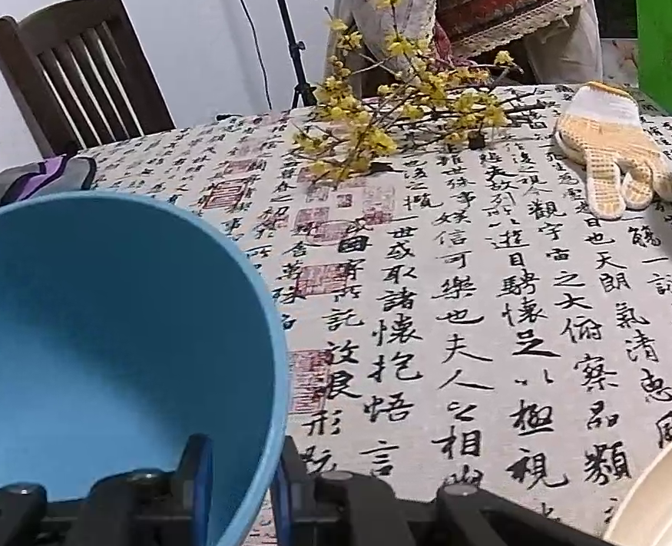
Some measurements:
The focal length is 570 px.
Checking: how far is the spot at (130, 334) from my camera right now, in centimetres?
18.4 cm

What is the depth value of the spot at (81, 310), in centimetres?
18.4 cm

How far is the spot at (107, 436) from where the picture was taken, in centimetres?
18.2 cm

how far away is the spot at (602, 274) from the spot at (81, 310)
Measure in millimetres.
309 mm

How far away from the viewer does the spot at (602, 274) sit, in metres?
0.345 m

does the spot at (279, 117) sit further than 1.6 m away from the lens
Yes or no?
no

